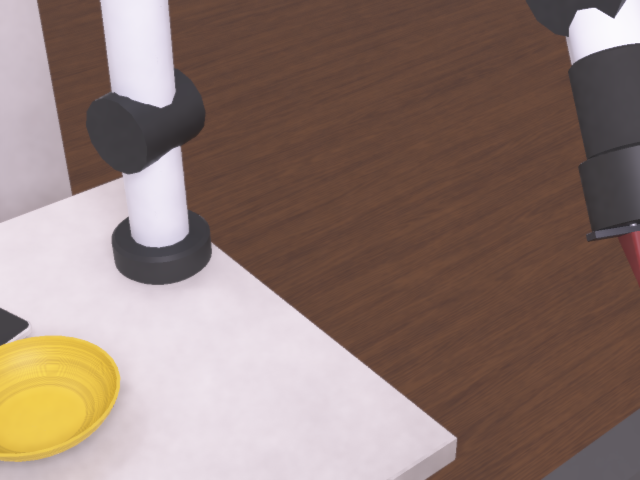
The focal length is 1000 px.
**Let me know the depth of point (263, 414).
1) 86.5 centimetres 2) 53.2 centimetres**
1) 86.5 centimetres

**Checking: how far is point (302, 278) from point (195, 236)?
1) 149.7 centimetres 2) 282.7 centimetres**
1) 149.7 centimetres

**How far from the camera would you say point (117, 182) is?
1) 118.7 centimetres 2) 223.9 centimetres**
1) 118.7 centimetres

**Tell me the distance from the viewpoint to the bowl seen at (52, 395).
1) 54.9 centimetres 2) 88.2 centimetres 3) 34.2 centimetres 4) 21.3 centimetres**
2) 88.2 centimetres

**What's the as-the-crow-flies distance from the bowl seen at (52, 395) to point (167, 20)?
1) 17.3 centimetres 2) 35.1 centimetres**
2) 35.1 centimetres

